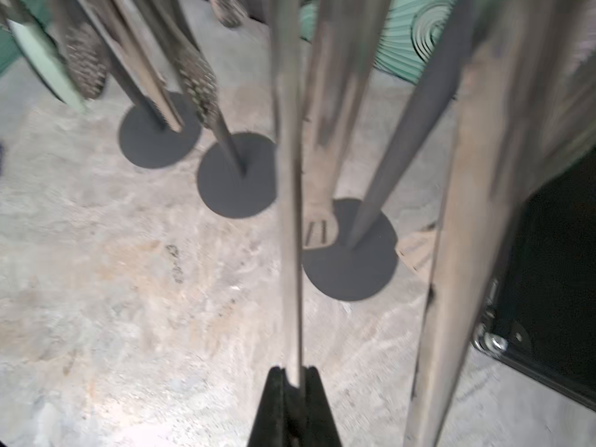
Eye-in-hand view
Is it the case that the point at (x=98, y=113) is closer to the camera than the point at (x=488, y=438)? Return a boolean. false
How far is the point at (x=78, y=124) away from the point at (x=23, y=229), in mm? 180
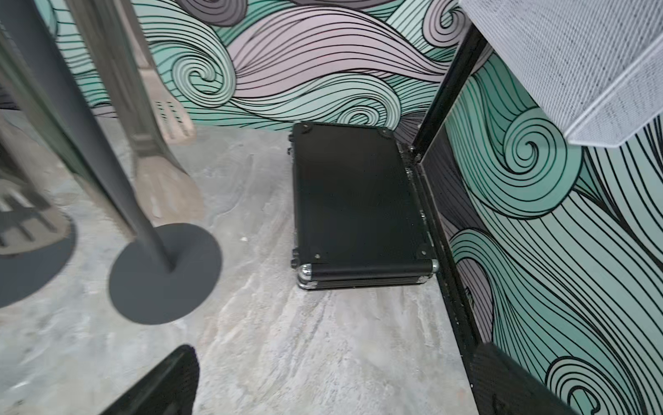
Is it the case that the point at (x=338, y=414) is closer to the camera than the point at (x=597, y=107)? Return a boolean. false
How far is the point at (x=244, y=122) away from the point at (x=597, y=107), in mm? 574
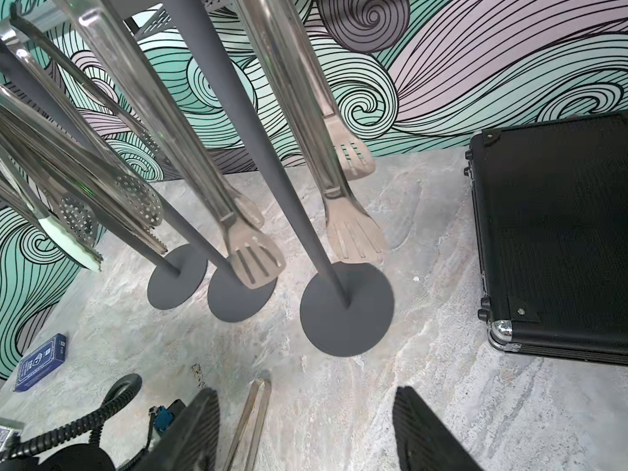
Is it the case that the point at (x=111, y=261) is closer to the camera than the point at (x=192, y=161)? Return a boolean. false
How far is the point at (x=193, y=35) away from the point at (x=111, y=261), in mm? 678
